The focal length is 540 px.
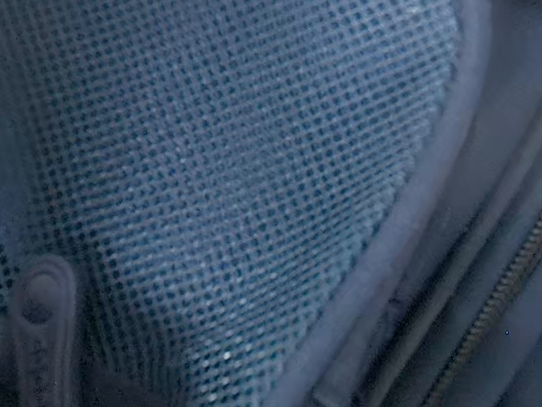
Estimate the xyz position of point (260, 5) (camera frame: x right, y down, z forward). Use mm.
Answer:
(-1, -30, 87)

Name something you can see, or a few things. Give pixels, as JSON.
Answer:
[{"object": "blue mesh panel", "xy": [84, 73]}]

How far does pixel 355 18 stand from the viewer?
3.19 inches

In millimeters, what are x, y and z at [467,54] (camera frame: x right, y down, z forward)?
(29, -20, 75)

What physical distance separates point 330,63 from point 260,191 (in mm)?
21

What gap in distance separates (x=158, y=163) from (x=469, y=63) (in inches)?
1.94

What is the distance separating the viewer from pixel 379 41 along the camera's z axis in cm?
7.9

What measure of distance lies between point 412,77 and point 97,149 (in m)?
0.051

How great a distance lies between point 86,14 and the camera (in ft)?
0.314

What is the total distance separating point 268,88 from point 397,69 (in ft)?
0.066

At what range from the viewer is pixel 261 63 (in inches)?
3.37

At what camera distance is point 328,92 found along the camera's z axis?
81 mm

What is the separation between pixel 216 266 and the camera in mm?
81

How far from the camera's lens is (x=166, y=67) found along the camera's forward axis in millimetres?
90

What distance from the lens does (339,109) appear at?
0.080 metres
